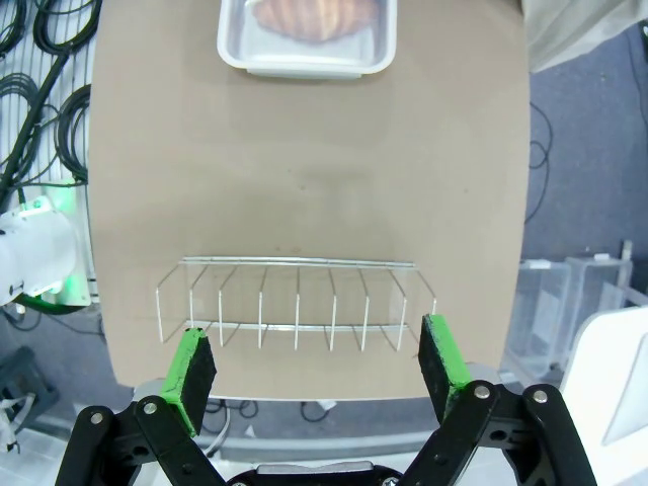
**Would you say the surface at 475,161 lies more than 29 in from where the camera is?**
no

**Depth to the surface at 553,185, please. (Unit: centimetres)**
135.3 cm

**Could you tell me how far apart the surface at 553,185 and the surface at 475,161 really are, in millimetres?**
1220 mm

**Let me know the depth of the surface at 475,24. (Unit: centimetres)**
39.8 cm

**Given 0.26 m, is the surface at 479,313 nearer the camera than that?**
no

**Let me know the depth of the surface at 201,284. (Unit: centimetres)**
45.9 cm

